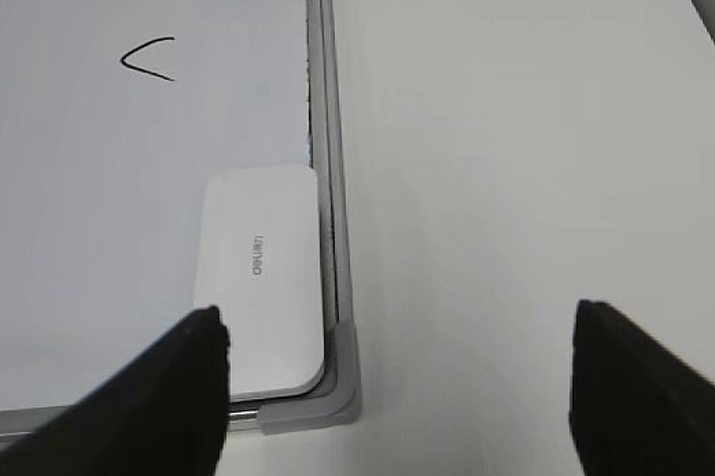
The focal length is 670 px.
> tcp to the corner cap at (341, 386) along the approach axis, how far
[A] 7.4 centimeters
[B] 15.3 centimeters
[B] 15.3 centimeters
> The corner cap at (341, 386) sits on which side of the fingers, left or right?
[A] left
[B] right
[A] left
